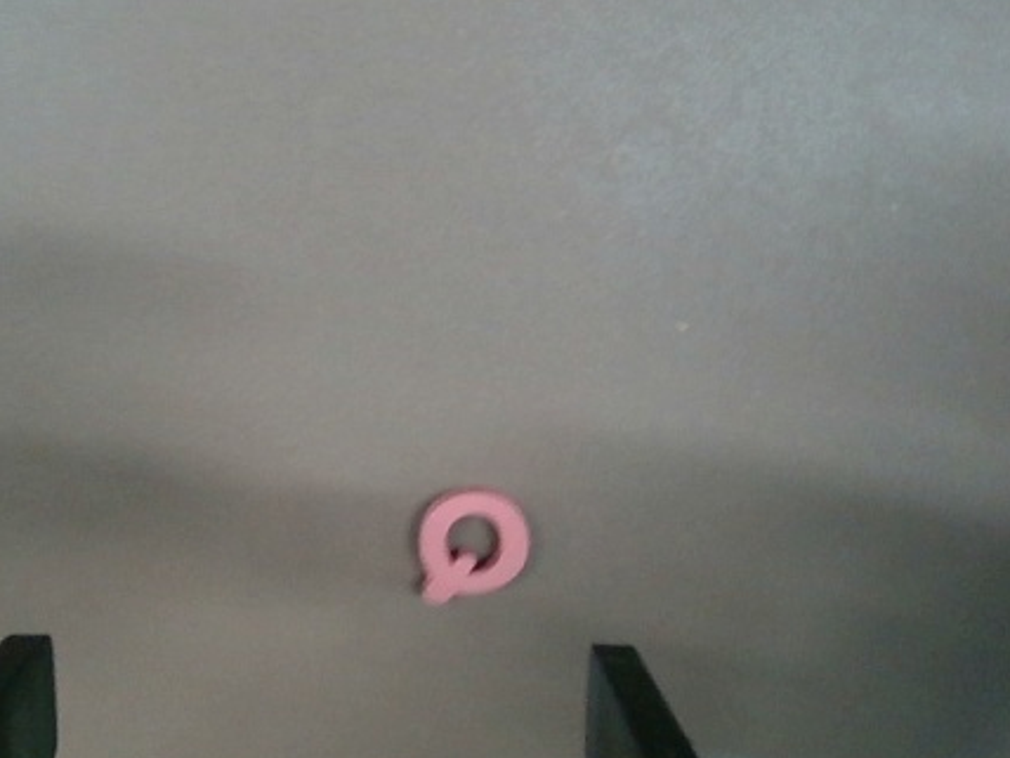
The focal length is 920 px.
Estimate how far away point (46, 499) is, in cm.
27.4
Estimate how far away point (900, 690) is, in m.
0.289
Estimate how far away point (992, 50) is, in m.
0.256
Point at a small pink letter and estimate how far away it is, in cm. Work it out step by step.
Position in the image: (454, 574)
Edges: (418, 550), (529, 538)
Apparent span = √((529 − 418)² + (550 − 538)²) = 112 px
True span ≈ 3.3 cm
Depth = focal length × true span ÷ apparent span = 920 × 3.3 ÷ 112 = 27.1 cm
